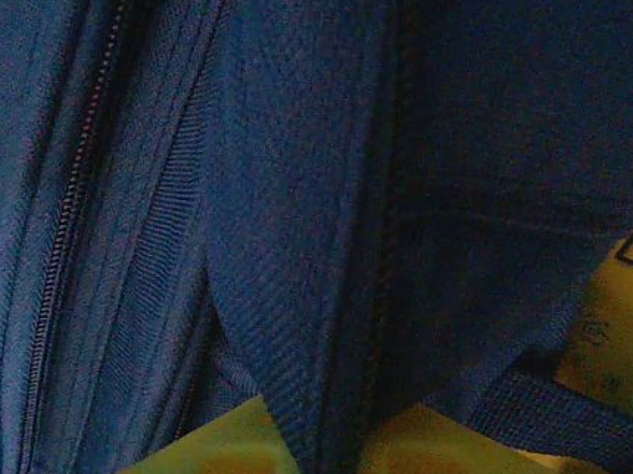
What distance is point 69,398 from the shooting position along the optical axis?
155 millimetres

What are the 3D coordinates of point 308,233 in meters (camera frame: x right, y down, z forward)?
(-0.001, 0.000, 0.064)

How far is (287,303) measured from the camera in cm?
6.7

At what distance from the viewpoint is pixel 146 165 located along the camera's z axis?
0.383ft

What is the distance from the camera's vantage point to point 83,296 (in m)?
0.136

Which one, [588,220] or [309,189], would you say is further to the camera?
[588,220]

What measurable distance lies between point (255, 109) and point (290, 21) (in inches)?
0.42

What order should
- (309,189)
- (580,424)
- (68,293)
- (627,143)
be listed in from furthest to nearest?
(68,293) > (580,424) > (627,143) > (309,189)

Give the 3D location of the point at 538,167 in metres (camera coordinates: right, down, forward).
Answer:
(0.031, -0.010, 0.080)

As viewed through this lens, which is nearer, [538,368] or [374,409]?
[374,409]

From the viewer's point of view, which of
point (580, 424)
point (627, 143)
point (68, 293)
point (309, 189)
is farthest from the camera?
point (68, 293)

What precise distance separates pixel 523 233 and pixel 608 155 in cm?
1.9

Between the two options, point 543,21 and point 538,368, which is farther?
point 538,368

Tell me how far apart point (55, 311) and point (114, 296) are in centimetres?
1.6

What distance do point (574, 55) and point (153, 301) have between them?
0.093 meters

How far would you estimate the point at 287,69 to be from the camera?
2.45 inches

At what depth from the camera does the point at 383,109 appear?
0.061 metres

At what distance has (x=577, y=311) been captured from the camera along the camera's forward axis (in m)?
0.128

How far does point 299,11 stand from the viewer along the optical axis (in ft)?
0.198

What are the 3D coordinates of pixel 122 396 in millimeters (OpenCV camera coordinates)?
(-46, 38, 140)

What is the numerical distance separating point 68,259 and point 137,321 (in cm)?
2.1

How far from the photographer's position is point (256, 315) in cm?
7.1
